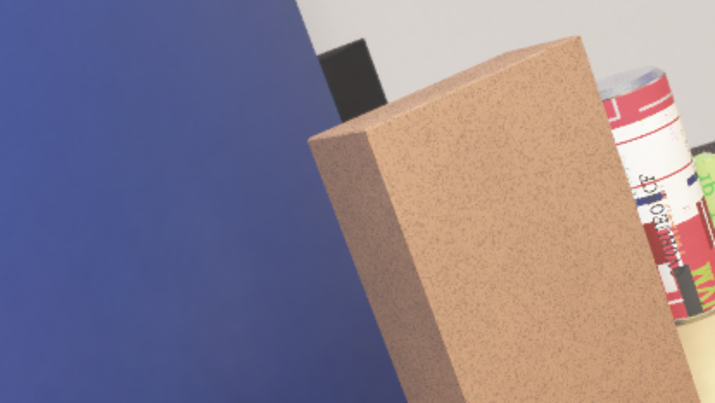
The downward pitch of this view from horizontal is 9°.
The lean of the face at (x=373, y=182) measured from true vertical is 1°.
